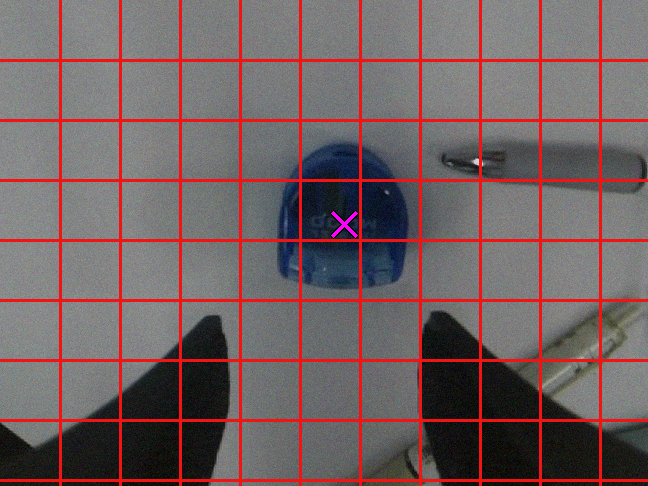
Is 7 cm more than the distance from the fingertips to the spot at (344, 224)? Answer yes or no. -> yes
